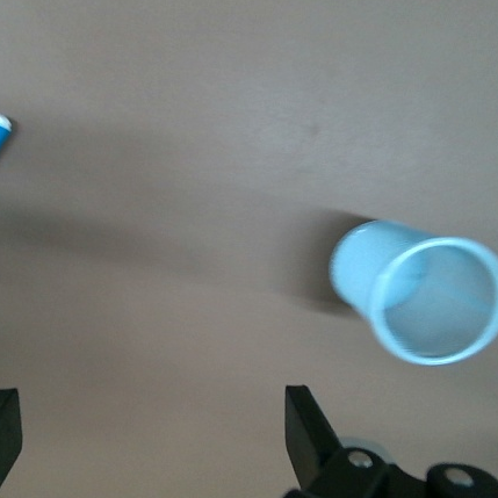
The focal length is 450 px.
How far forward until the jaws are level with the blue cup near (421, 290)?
208 mm from the fingertips.
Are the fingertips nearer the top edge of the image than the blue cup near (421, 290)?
No.
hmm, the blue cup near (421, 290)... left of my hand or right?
I'd say right.
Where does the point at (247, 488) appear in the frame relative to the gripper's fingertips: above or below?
In the frame, the point at (247, 488) is below the gripper's fingertips.
